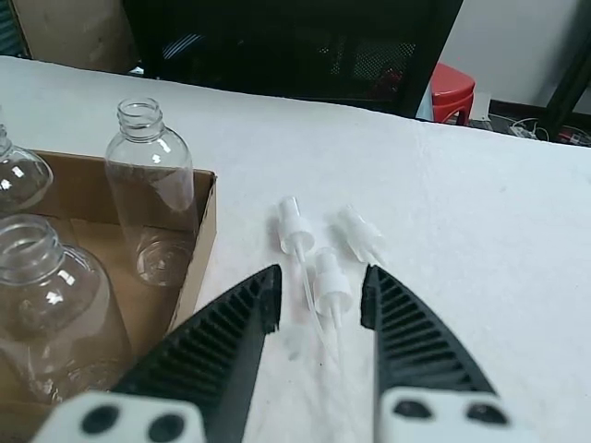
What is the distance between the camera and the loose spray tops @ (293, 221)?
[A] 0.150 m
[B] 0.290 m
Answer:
[B] 0.290 m
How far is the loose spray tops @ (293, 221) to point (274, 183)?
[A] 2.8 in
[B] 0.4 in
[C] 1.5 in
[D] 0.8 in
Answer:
[A] 2.8 in
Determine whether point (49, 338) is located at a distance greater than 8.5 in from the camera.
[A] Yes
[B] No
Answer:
[B] No
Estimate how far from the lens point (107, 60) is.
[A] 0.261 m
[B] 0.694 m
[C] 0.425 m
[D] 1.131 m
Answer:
[D] 1.131 m
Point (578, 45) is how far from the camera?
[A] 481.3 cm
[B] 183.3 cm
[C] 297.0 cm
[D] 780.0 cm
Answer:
[B] 183.3 cm
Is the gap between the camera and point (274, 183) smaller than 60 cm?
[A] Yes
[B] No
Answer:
[A] Yes
